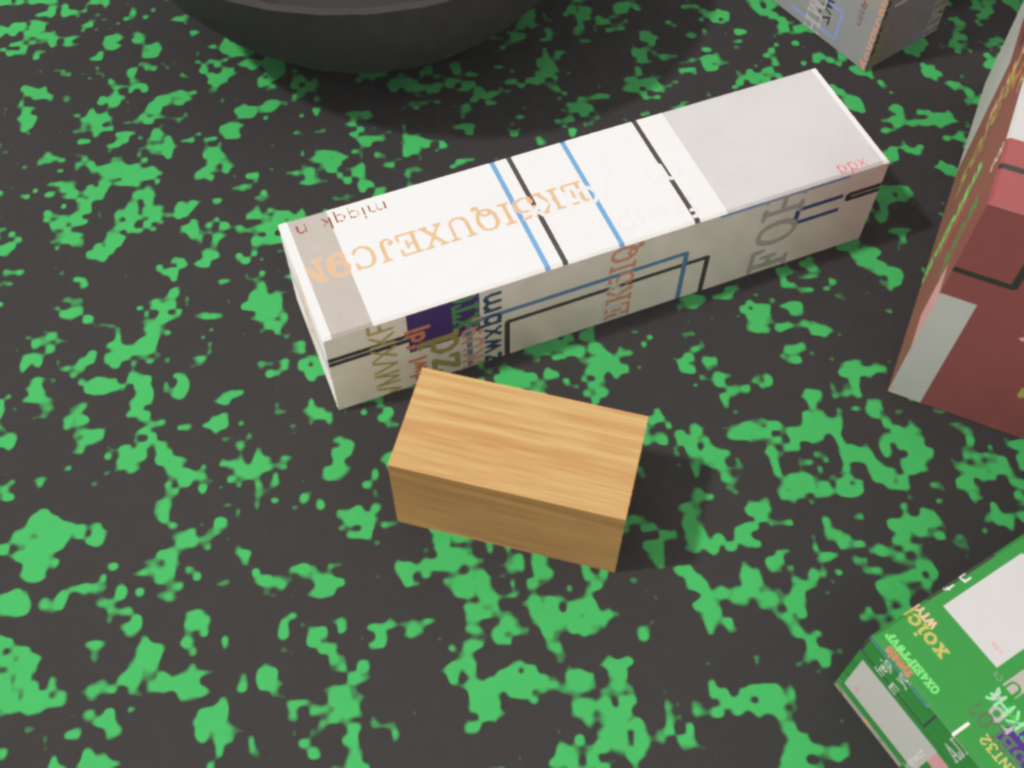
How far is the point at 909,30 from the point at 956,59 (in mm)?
22

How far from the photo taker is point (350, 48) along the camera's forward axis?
0.358m

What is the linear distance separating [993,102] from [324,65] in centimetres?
21.4

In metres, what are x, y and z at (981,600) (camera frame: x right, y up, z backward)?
(0.111, -0.051, -0.267)

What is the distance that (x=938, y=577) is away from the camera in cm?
30.9

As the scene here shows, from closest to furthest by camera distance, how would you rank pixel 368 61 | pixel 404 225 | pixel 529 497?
1. pixel 529 497
2. pixel 404 225
3. pixel 368 61

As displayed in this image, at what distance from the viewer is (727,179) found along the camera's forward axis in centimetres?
33.8

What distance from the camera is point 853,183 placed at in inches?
13.59

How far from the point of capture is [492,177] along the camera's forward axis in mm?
338

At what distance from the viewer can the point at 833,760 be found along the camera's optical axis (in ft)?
0.927

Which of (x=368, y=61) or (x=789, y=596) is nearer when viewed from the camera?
(x=789, y=596)

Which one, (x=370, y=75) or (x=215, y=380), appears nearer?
(x=215, y=380)

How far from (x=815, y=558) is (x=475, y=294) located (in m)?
0.119

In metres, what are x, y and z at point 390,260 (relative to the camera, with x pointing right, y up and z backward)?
(-0.034, 0.035, -0.321)

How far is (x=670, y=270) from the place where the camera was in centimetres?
34.5

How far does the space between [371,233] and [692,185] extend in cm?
9.6

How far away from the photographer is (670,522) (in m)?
0.318

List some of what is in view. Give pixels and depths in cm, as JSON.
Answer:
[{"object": "box", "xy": [578, 233], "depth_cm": 32.6}]
